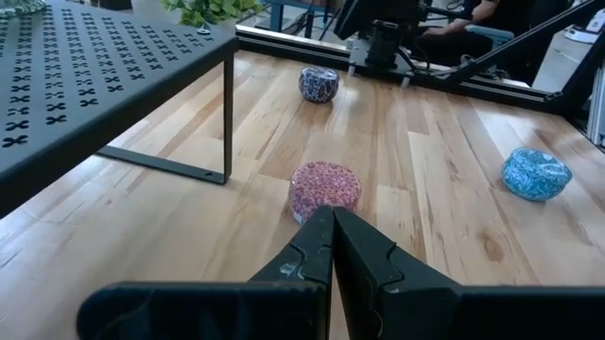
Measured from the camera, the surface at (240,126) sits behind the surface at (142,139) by 2 in.
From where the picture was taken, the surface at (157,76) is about 6 in away.
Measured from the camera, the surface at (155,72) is 6 in away.
